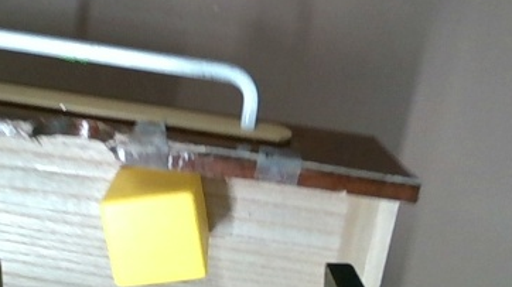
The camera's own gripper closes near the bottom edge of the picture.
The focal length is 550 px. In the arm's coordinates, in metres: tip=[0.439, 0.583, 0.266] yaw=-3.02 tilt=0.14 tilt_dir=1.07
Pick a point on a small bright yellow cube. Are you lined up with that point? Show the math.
Small bright yellow cube: at (152, 208)
Where the gripper would land: (194, 161)
Offset right in the picture ≈ -0.024 m
Offset up in the picture ≈ -0.033 m
Picture right, in the arm's axes = (cos(yaw), sin(yaw)) = (cos(-3.02), sin(-3.02)) = (-0.993, -0.121)
Picture up, in the arm's axes = (-sin(yaw), cos(yaw)) = (0.121, -0.993)
Move = offset right * picture right + offset up * picture up = -0.024 * (-0.993, -0.121) + (-0.033) * (0.121, -0.993) = (0.020, 0.036) m
Goal = tip + move = (0.439, 0.583) + (0.020, 0.036) = (0.459, 0.619) m
Distance to move = sqrt(0.020^2 + 0.036^2) = 0.041 m
Lined up (within 0.02 m)? 0.041 >= 0.02, so no
